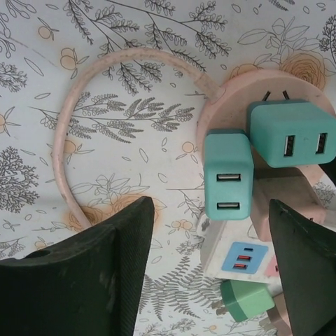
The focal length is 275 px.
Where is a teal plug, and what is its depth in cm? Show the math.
Pixel: (228, 185)
Edges: (204, 175), (252, 175)
Span in pixels = 252 - 204 = 48 px
True span: about 2.5 cm
Distance = focal length * true span / span in pixels = 275 * 2.5 / 48 = 14.3 cm
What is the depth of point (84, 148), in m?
0.206
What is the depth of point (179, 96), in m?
0.198
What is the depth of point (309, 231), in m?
0.093
